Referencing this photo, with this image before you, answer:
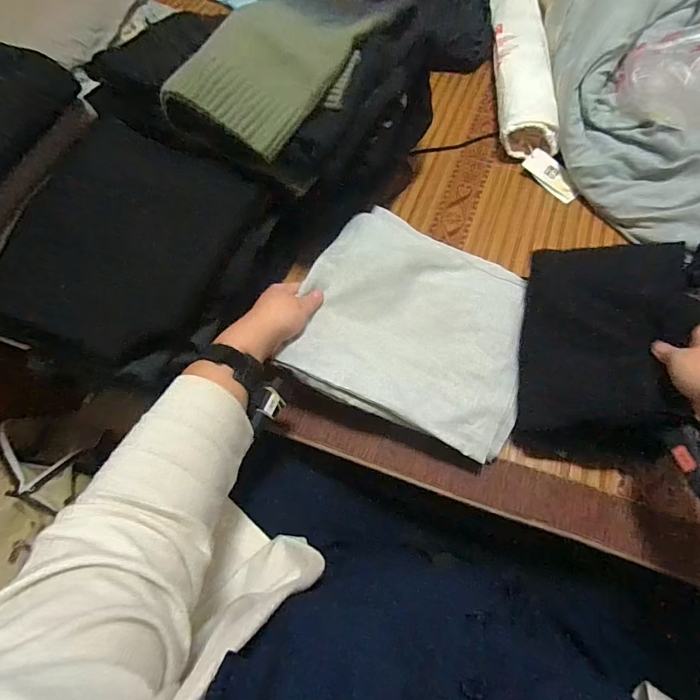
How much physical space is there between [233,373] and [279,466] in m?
0.149

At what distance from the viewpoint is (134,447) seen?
0.365 meters

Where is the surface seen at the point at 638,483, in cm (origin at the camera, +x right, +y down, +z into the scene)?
(34.8, 16.1, 48.3)

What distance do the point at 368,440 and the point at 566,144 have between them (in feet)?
1.961

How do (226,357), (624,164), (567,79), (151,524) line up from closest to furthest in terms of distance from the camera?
(151,524), (226,357), (624,164), (567,79)

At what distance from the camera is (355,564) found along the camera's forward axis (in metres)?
0.477

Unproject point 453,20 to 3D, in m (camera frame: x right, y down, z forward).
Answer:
(0.213, -0.669, 0.833)

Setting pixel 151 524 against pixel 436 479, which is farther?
pixel 436 479

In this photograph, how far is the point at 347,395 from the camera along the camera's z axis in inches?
19.59

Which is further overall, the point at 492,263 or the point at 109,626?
the point at 492,263

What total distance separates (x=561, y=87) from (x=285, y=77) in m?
0.532

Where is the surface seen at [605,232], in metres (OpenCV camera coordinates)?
(0.429, -0.197, 0.671)

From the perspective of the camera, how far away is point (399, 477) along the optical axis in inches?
20.33

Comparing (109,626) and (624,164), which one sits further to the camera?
(624,164)

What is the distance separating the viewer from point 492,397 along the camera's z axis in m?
0.514

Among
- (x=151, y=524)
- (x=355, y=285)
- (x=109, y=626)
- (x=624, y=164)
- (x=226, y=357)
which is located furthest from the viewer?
(x=624, y=164)

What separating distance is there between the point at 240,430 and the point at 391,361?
210 mm

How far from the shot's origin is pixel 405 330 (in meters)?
0.568

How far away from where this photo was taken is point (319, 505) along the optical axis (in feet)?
1.661

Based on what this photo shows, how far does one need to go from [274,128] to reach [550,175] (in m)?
0.496

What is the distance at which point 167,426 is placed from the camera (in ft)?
1.235

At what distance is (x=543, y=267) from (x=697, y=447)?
0.892 ft

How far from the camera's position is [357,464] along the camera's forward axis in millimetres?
524
